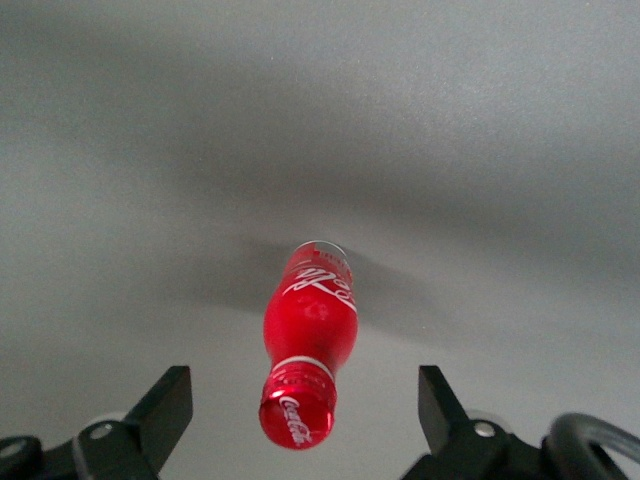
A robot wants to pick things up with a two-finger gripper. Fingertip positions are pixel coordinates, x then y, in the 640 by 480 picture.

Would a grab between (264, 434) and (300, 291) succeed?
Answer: Yes

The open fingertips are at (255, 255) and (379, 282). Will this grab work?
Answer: No

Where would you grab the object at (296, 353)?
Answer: [[245, 349], [364, 366]]

